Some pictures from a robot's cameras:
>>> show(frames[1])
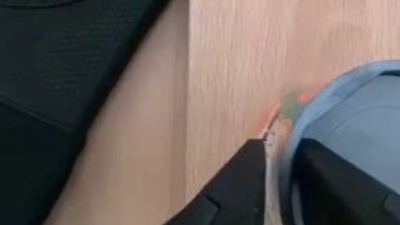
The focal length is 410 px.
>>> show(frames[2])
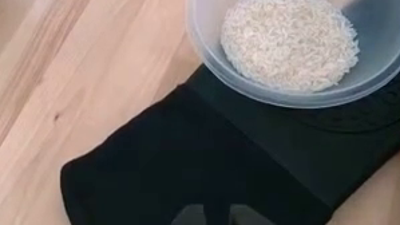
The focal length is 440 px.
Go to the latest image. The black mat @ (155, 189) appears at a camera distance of 28.5cm.
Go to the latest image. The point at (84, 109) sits 34.1cm from the camera.
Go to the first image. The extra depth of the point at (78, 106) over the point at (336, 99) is 8.6cm.
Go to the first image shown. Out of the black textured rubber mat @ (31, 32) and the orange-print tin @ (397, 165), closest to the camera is the orange-print tin.
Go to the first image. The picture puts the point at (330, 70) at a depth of 15.9cm.
